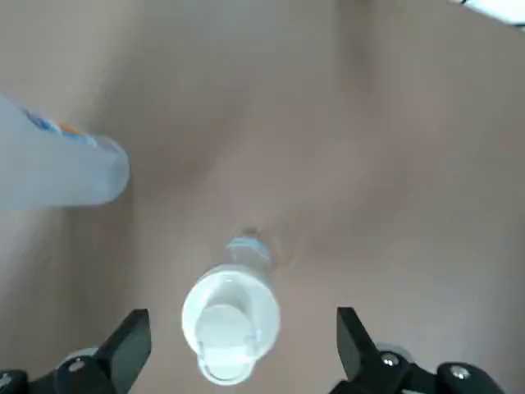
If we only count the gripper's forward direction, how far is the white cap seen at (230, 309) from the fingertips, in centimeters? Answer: about 4.6 centimeters
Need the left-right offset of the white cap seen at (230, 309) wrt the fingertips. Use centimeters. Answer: left by 1.3 centimeters
